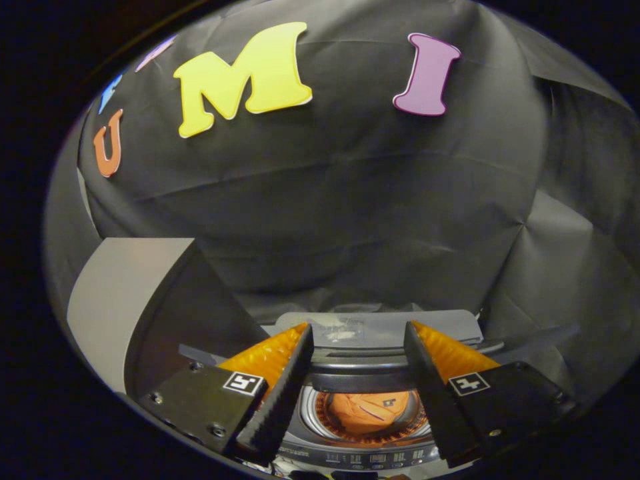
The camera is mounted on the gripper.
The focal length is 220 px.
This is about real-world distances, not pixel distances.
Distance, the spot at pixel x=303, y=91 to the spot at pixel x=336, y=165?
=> 22.1 cm
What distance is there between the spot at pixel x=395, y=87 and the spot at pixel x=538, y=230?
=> 54.3 cm
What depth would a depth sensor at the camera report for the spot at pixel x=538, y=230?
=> 33.4 cm
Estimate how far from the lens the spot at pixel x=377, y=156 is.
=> 45.0 cm
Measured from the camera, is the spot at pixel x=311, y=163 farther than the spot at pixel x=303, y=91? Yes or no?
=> Yes
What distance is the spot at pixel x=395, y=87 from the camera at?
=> 31.7 cm
